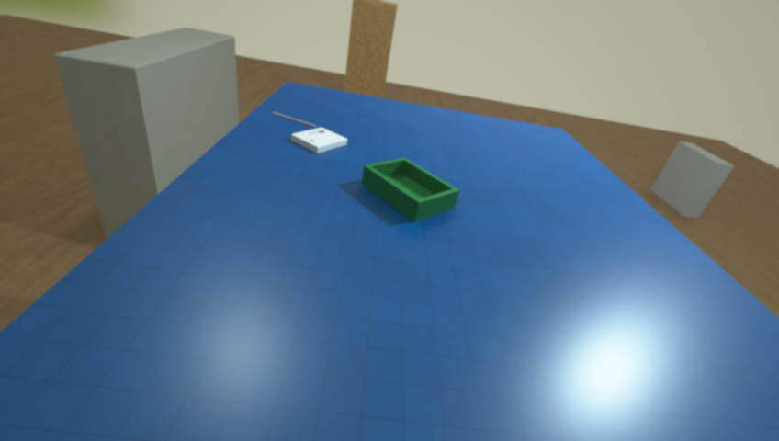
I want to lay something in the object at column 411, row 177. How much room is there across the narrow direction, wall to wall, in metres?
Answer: 0.056
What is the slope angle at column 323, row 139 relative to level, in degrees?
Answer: 1
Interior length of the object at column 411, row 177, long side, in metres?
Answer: 0.085
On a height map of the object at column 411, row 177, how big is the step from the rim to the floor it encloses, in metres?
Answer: 0.019
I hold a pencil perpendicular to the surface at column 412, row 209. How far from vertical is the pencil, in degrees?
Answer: 89
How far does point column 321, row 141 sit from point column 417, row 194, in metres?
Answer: 0.174
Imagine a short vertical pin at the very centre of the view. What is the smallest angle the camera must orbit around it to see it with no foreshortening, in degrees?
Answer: 32
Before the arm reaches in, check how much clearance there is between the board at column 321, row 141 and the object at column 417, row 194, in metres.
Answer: 0.099
